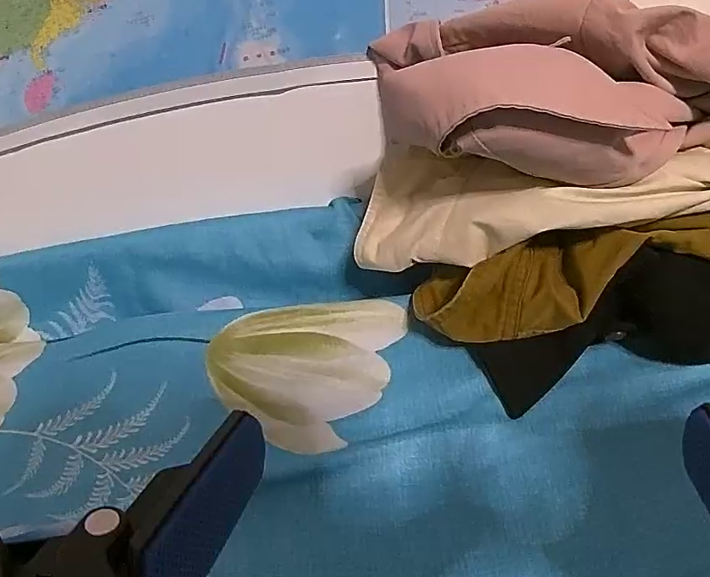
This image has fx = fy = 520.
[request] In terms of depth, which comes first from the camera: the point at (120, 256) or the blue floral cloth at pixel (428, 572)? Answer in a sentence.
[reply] In the comparison between the point at (120, 256) and the blue floral cloth at pixel (428, 572), the closer to the camera is the blue floral cloth at pixel (428, 572).
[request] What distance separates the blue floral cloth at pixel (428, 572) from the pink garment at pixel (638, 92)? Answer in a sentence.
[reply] The actual distance between the blue floral cloth at pixel (428, 572) and the pink garment at pixel (638, 92) is close to 24.1 centimetres.
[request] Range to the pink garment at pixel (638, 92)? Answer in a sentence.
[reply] Relative to the camera, the pink garment at pixel (638, 92) sits at a depth of 21.1 centimetres.
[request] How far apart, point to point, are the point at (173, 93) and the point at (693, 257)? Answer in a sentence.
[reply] In the real scene, the point at (173, 93) and the point at (693, 257) are separated by 35.8 centimetres, point to point.
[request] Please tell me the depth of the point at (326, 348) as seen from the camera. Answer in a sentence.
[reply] The photo places the point at (326, 348) at a depth of 31.4 centimetres.
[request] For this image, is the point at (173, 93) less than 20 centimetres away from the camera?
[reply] nope
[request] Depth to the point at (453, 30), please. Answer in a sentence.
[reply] The range from the camera to the point at (453, 30) is 25.6 centimetres.
